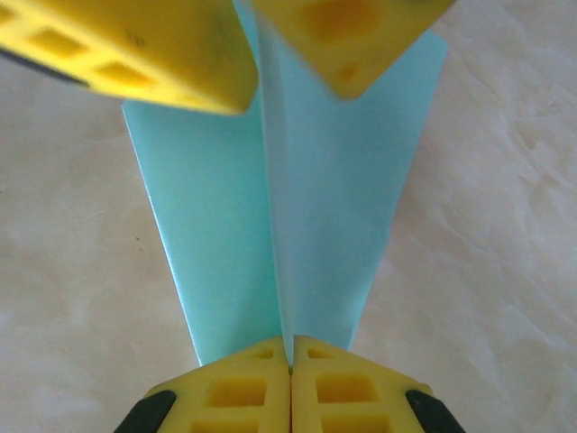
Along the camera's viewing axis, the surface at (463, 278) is 12.1 cm out.
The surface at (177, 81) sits 6.8 cm from the camera.
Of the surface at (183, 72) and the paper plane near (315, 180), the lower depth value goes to the surface at (183, 72).
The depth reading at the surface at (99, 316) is 9.3 cm.
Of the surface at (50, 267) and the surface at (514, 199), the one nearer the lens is the surface at (50, 267).
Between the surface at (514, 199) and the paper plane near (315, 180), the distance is 8.3 cm.
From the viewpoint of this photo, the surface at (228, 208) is 11.2 cm away.
